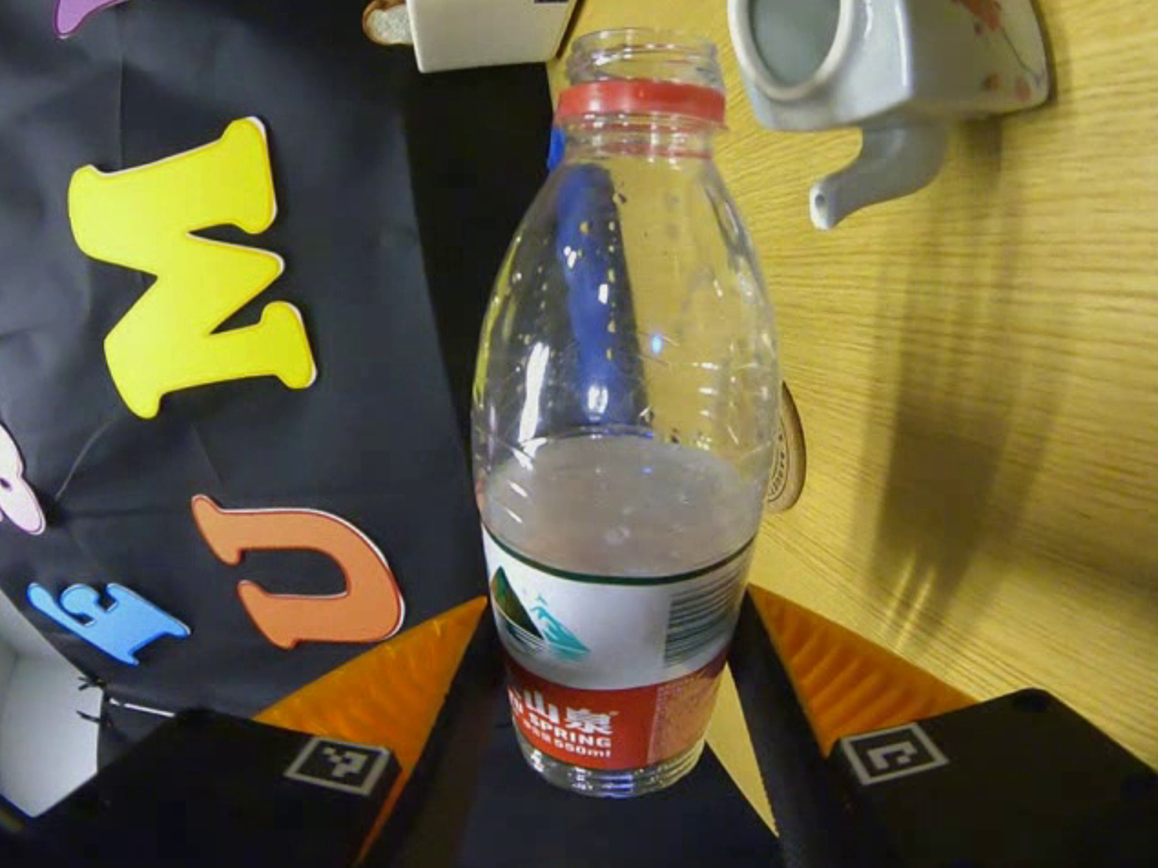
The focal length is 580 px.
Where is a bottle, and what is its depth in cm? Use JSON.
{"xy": [624, 422], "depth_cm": 9.3}
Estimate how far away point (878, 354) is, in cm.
19.6
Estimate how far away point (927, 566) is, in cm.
17.7
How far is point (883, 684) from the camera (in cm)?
8.7
